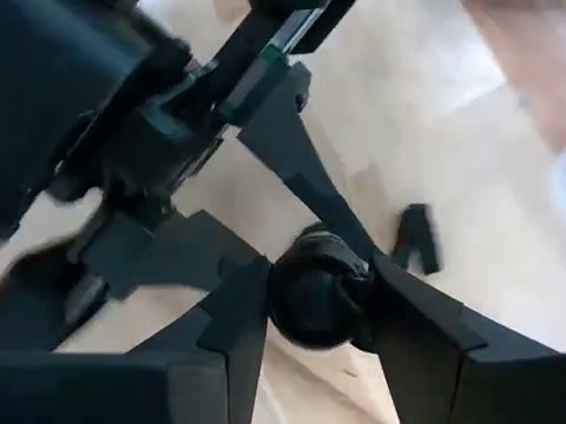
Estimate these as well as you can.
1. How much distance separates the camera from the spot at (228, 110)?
13.2 cm
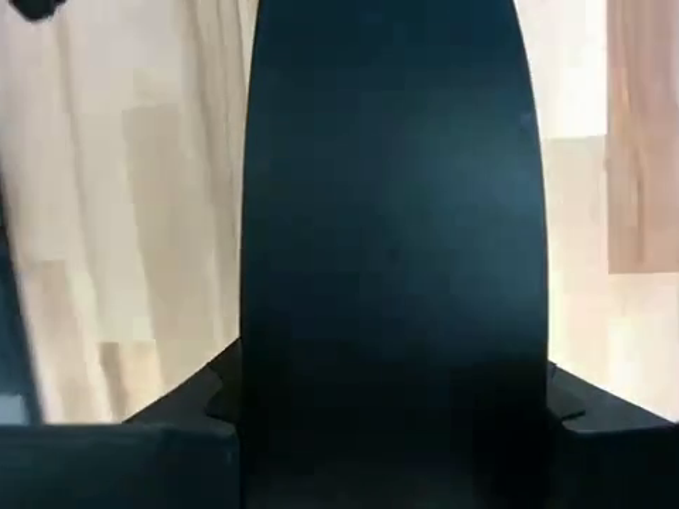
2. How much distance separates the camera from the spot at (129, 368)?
32.6 cm
